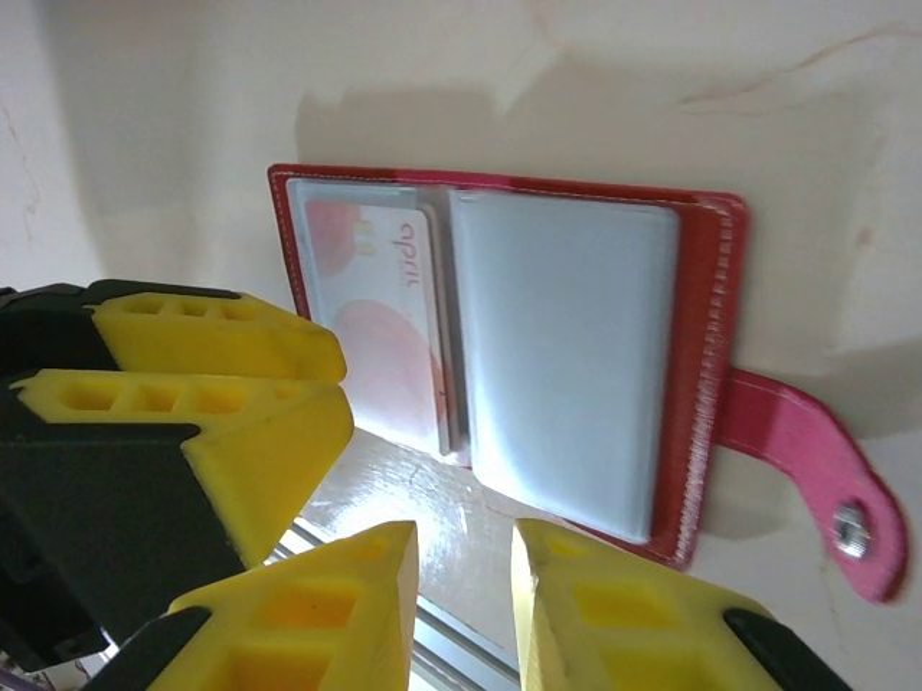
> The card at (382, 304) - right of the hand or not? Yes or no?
No.
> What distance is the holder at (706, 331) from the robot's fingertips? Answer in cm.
Approx. 7.2 cm.
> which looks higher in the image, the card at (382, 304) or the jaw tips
The card at (382, 304).
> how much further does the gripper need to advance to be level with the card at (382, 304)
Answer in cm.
Approx. 10.4 cm.
